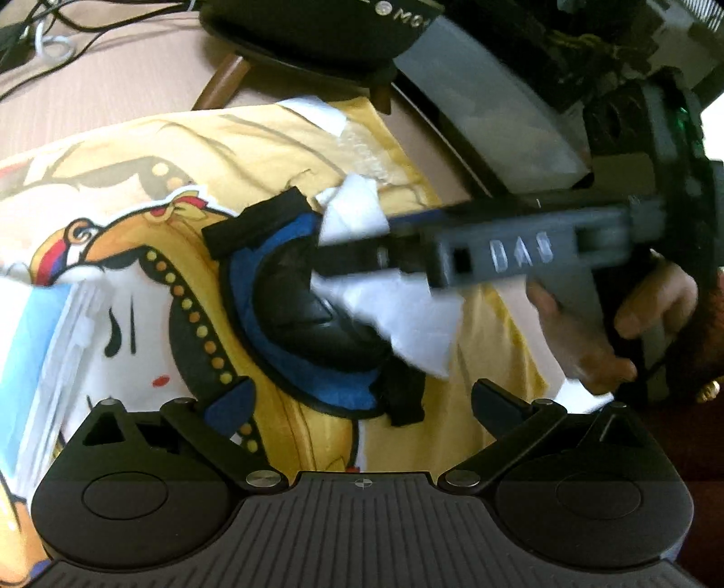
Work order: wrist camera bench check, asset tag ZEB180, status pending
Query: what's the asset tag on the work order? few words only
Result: Asset tag ZEB180
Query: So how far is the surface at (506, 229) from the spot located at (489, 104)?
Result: 27.1 centimetres.
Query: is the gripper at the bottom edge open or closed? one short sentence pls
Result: The gripper is open, with its two fingers well apart.
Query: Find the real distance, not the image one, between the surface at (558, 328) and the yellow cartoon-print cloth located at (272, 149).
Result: 21.8 centimetres.
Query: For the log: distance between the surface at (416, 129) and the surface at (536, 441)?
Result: 36.0 centimetres.
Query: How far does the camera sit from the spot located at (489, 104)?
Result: 28.5 centimetres.
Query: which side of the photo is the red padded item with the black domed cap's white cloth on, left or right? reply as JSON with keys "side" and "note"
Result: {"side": "right", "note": "the padded item is blue and black, not red"}
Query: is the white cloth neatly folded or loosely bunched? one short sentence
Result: The white cloth is loosely bunched.
